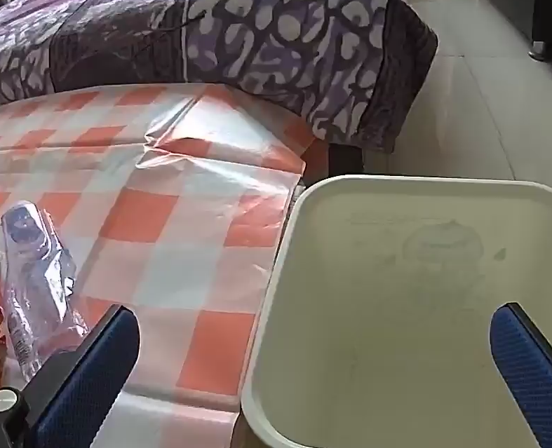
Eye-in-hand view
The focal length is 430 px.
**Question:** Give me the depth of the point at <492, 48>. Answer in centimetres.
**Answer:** 107.8

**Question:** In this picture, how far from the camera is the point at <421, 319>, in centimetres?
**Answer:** 42.7

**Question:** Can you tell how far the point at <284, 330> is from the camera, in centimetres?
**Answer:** 27.7

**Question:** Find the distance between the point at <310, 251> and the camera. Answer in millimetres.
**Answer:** 341

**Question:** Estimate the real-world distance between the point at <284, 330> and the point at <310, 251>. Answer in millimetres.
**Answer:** 83

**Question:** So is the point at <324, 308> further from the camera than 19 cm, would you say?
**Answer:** yes

